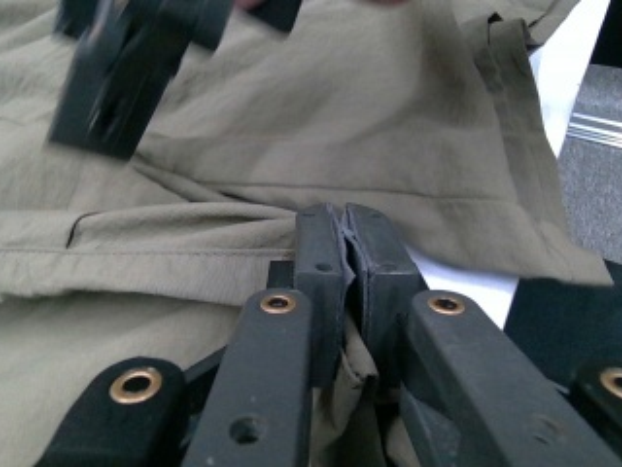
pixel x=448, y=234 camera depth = 6.0 in
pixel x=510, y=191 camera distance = 5.7 in
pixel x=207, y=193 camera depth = 6.9 in
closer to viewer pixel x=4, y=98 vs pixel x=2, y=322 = Pixel x=2, y=322
